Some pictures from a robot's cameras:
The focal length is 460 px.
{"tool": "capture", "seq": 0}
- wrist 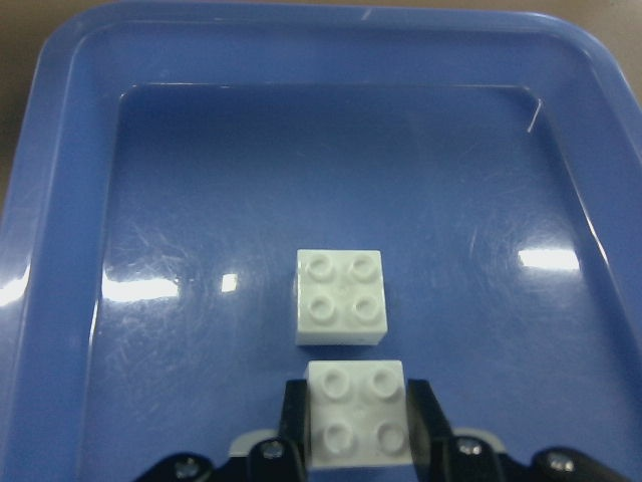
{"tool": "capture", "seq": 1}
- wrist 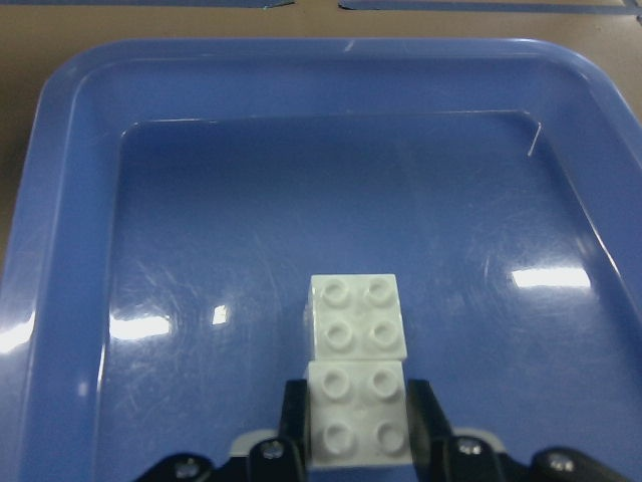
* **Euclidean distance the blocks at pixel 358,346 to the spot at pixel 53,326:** 100 mm
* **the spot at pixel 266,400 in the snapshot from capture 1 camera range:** 166 mm
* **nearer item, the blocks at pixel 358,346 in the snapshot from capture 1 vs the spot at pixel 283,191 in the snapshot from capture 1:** the blocks at pixel 358,346 in the snapshot from capture 1
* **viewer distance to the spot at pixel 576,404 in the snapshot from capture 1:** 177 mm
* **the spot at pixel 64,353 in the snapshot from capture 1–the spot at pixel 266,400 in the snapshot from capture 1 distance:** 69 mm
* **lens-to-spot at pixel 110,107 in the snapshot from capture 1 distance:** 210 mm
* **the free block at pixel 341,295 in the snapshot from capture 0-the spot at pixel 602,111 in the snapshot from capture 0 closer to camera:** the free block at pixel 341,295 in the snapshot from capture 0
